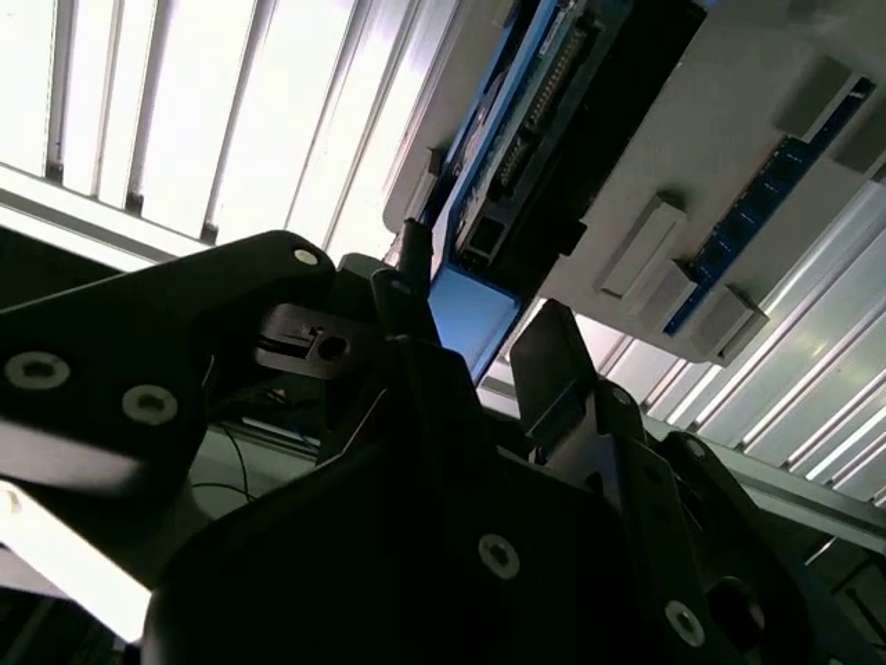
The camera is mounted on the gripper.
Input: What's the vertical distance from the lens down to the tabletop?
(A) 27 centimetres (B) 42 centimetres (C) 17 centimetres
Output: (A)
